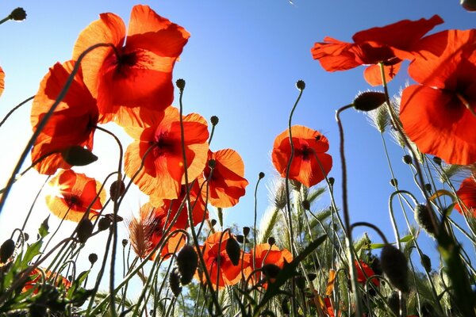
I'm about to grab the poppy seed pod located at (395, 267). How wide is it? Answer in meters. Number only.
0.011

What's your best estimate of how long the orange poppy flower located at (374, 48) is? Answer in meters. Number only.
0.067

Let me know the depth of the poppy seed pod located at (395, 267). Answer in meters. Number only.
0.263

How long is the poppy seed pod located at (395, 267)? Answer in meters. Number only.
0.022

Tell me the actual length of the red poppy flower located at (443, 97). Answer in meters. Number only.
0.072

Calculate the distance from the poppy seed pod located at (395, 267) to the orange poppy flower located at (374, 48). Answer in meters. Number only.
0.121

